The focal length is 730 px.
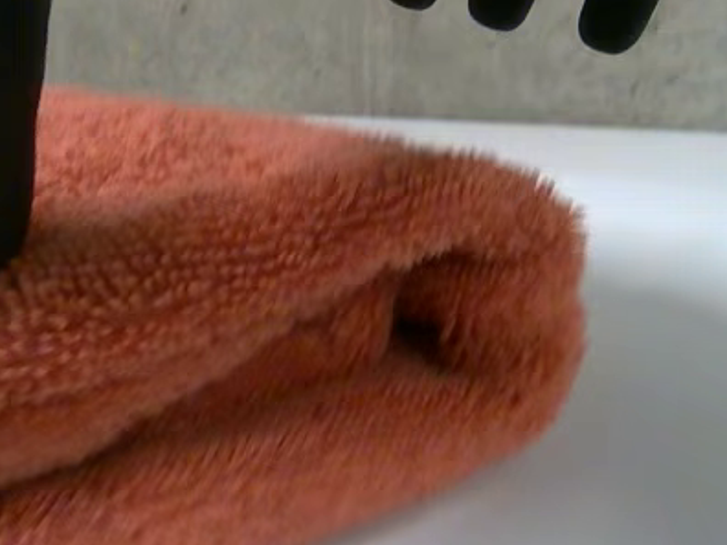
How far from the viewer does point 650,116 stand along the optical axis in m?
0.478

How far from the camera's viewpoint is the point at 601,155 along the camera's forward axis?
1.288ft

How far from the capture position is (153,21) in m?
0.704

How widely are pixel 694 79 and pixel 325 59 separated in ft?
0.935

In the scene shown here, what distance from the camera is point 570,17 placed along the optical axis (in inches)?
19.10

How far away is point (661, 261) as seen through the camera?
0.219 meters

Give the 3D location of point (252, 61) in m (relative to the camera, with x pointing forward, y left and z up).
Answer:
(0.648, 0.102, 0.194)

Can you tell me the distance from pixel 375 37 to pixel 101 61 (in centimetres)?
36.1

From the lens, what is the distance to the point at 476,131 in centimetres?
49.9

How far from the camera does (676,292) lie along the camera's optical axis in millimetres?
196

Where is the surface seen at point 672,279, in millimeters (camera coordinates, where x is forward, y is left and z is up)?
(205, -84, -2)

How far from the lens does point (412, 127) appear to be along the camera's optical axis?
1.750 feet

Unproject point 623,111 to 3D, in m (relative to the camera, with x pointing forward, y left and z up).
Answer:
(0.486, -0.171, 0.107)

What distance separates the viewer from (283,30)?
61.8 centimetres

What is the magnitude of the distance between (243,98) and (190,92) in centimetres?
7.3
